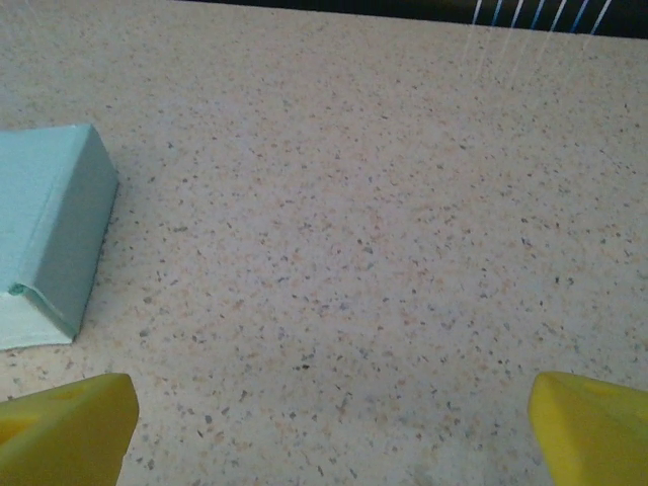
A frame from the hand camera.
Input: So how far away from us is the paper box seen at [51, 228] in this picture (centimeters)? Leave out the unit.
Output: 16.6
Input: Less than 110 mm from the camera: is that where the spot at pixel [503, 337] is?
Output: no
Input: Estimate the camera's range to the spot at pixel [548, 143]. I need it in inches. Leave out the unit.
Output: 10.3
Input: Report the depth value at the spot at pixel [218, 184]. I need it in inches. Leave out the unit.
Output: 9.3
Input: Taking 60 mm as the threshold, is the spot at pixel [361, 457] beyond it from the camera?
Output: yes
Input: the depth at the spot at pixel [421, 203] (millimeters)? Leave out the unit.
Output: 227
